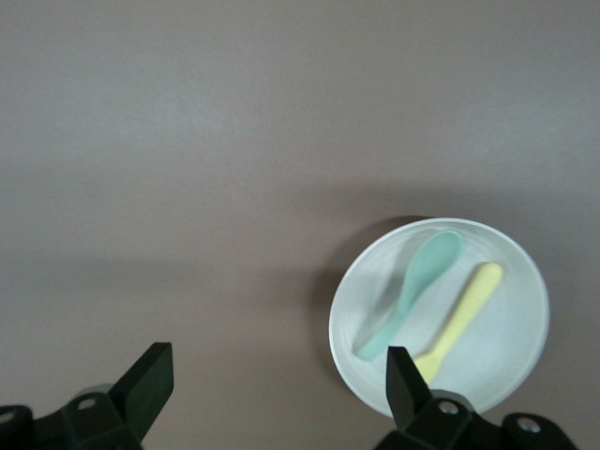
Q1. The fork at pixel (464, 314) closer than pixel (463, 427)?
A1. No.

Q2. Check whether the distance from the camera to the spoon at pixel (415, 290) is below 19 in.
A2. Yes.

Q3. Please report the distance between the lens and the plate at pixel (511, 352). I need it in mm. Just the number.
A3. 349

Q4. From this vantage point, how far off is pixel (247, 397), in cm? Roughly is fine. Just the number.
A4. 37

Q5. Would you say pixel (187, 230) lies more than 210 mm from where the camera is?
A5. Yes.

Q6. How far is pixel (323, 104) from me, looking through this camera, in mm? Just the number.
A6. 316

